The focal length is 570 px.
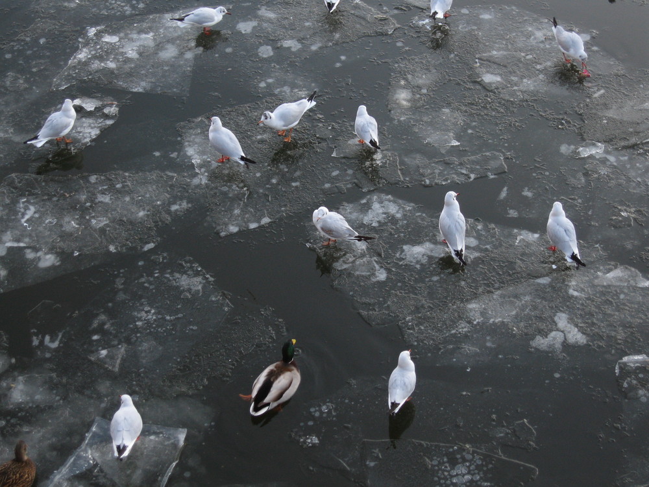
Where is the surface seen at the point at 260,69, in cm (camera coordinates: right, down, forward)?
(-80, -219, 720)

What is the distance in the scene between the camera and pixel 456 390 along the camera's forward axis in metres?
4.33

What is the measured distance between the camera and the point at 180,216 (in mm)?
5523

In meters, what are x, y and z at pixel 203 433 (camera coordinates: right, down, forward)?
(-0.86, 1.35, 4.07)

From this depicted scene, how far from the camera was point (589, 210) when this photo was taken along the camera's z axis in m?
5.61

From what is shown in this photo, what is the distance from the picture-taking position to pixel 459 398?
169 inches

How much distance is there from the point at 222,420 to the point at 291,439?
20.7 inches

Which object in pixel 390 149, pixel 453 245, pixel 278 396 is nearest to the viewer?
pixel 278 396

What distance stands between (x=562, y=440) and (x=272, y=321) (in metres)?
2.33

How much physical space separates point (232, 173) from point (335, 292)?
6.10 ft

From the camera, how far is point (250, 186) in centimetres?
580

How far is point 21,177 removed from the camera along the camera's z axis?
584 cm

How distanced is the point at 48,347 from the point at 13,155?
2601mm

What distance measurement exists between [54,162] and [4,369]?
247 centimetres

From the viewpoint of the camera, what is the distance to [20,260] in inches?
203

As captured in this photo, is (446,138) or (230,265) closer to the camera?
(230,265)

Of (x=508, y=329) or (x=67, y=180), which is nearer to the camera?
(x=508, y=329)

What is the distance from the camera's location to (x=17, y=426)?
13.5 feet

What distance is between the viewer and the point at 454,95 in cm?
682

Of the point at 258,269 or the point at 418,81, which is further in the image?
the point at 418,81

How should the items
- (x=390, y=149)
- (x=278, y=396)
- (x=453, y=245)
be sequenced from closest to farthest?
(x=278, y=396) → (x=453, y=245) → (x=390, y=149)

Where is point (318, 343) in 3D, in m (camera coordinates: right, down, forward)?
(-0.05, 0.80, 4.57)

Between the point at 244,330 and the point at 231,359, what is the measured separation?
28cm
